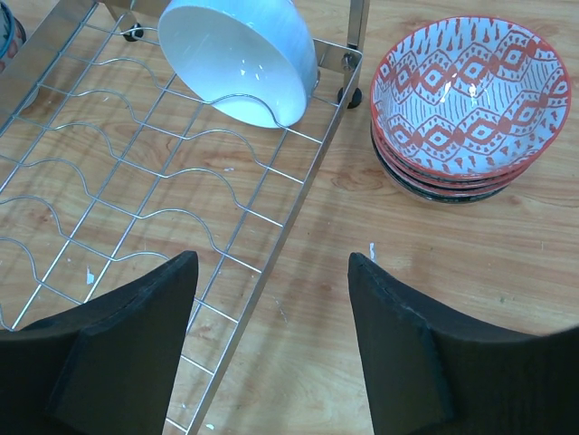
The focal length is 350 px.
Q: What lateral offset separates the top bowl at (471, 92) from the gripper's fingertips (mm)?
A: 148 millimetres to the right
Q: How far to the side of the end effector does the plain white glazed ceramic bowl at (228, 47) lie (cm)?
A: 4.0 centimetres to the left
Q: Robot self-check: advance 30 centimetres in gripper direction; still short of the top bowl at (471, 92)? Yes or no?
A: no
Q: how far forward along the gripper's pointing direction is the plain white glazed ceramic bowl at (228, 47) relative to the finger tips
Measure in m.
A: 0.200 metres
